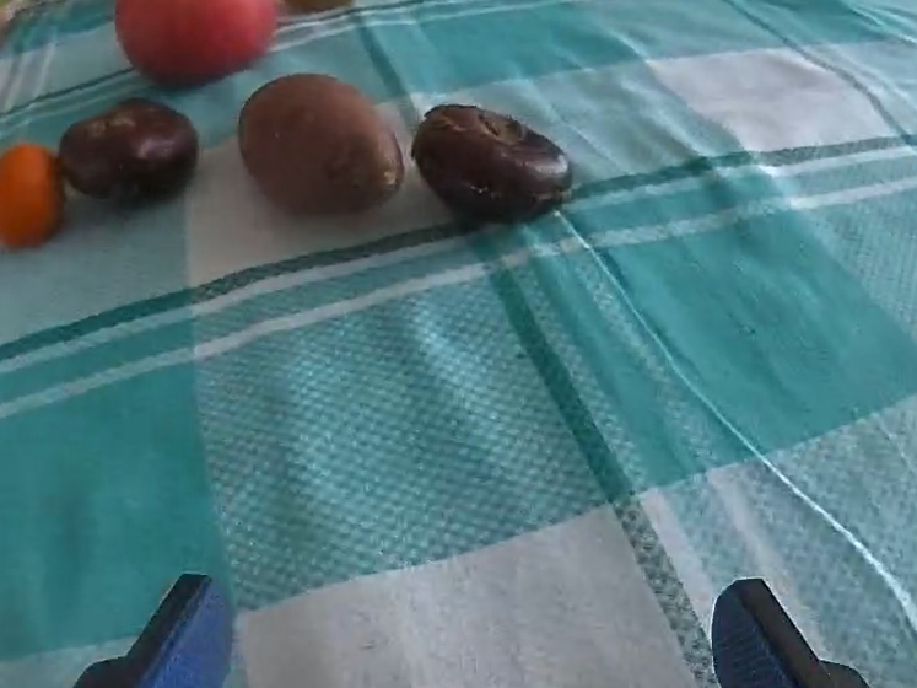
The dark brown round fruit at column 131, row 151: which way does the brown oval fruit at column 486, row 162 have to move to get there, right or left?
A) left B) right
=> A) left
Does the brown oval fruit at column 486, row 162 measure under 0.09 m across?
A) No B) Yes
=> B) Yes
